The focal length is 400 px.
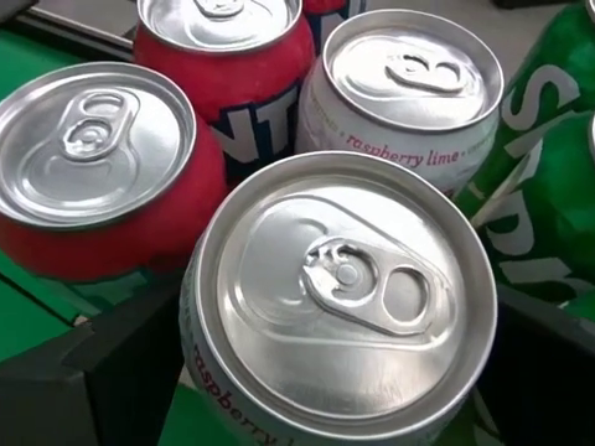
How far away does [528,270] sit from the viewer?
0.130m

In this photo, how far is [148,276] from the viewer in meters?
0.104

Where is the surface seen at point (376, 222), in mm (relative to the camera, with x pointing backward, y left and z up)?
(-84, -16, 0)

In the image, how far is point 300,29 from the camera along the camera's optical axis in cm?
13.3

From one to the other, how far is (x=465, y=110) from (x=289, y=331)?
8.1cm

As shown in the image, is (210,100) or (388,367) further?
(210,100)

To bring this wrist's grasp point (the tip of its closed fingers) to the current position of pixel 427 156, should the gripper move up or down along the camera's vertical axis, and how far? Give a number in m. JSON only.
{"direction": "up", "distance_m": 0.036}

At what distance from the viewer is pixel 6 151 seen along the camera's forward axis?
0.097 metres

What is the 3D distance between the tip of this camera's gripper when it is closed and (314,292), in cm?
3.7

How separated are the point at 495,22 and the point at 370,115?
210.6cm

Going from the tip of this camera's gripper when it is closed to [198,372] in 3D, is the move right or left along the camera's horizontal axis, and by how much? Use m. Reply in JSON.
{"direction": "left", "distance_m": 0.027}

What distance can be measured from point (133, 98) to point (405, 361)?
0.094 meters

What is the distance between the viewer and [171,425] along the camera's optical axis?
21.6cm

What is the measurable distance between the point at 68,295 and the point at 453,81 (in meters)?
0.124

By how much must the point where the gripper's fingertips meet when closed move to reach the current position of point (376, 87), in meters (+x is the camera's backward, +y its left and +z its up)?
(-0.006, -0.014, 0.057)

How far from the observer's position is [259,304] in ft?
0.242

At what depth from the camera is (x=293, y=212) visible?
82mm

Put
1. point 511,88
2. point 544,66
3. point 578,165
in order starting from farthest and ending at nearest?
point 511,88
point 544,66
point 578,165

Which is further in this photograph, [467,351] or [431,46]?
[431,46]

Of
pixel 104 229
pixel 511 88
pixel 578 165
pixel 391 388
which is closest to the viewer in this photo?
pixel 391 388

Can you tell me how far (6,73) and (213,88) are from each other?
322 mm

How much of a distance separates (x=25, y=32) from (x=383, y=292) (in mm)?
431

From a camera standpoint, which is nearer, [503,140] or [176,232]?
[176,232]

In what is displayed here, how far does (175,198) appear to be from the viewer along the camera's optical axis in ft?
0.318

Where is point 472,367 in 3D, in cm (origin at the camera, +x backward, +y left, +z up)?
(-7.2, -3.1, -2.6)

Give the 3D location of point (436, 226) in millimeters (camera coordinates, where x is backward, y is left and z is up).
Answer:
(-86, -30, -1)

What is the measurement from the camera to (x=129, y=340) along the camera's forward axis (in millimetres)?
69
